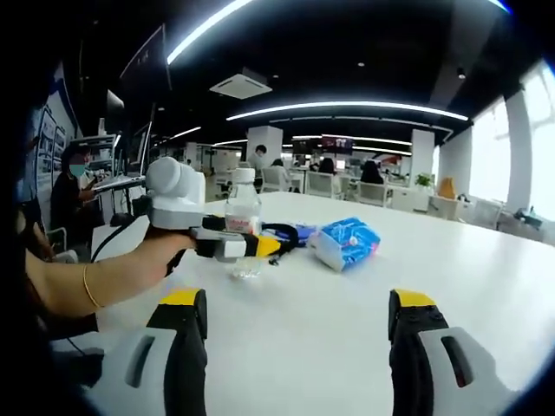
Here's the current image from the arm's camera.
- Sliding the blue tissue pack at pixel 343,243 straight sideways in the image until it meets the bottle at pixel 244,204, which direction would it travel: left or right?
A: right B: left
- B
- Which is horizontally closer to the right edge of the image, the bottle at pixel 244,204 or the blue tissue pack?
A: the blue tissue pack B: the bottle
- A
